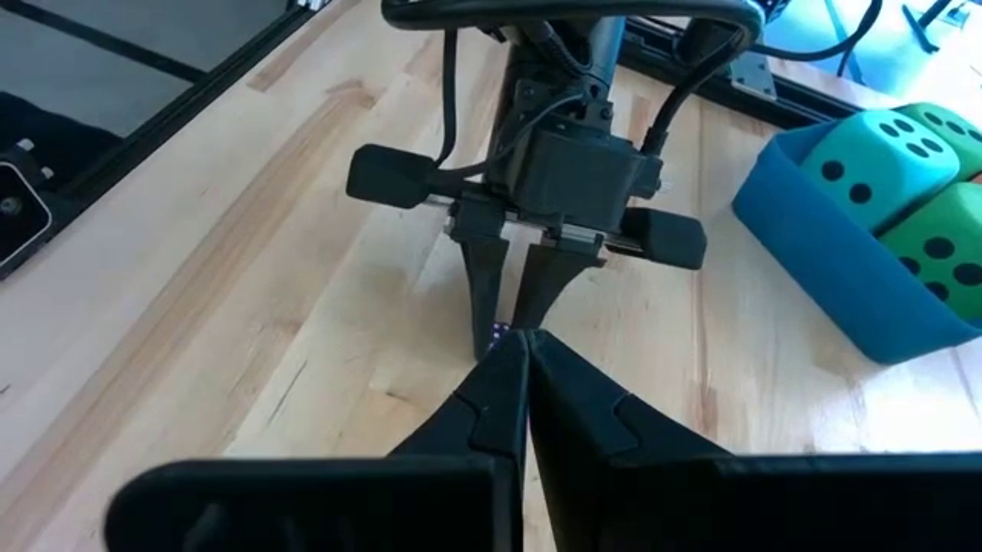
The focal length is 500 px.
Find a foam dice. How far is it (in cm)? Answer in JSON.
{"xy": [881, 161], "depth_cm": 38.4}
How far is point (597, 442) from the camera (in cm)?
6.3
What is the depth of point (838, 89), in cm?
58.5
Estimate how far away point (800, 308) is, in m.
0.371
